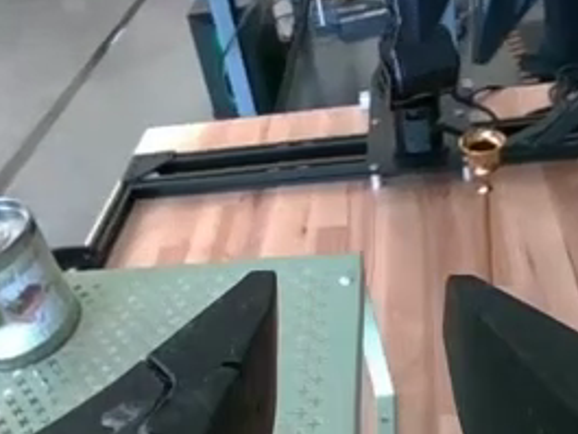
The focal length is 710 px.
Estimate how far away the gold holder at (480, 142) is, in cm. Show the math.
Physical span ≈ 5.1 cm
Edge pixels: (482, 127), (482, 193)
Apparent span = 193 - 127 = 66 px
Depth = focal length * physical span / apparent span = 710 * 5.1 / 66 = 54.9 cm
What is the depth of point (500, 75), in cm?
280.6
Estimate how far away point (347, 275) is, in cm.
49.3
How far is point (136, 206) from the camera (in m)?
0.898
